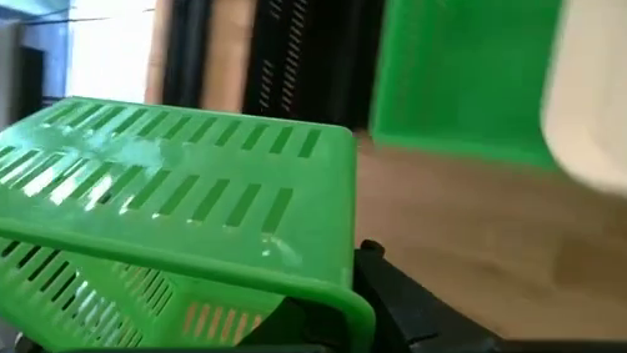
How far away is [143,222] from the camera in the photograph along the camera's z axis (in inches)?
3.62

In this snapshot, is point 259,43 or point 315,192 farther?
point 259,43

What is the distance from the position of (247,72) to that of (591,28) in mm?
270

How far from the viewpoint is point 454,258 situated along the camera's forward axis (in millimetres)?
338

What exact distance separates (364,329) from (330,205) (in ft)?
0.114

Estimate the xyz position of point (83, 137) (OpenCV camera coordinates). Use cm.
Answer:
(-7.3, -1.2, 12.7)

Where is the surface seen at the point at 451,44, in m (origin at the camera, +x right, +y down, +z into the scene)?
(0.098, -0.094, 0.292)

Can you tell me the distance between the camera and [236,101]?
1.768ft

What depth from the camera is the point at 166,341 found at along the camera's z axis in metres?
0.208

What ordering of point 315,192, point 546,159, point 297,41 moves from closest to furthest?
point 315,192 < point 546,159 < point 297,41

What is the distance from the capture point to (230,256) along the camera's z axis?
0.084 m

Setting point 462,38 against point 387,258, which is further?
point 387,258

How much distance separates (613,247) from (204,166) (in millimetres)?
282

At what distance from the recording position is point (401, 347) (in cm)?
6.2

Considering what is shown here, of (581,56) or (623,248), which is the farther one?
(623,248)

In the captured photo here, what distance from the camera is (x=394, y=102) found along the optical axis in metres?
0.268

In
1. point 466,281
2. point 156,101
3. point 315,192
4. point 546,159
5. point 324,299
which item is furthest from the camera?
point 156,101

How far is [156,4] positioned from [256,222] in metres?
0.692

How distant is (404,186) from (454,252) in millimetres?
73

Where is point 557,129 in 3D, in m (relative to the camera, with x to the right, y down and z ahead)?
(0.086, -0.017, 0.143)

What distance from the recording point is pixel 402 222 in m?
0.372

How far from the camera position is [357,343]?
0.247 ft

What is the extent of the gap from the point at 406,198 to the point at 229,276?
12.20 inches
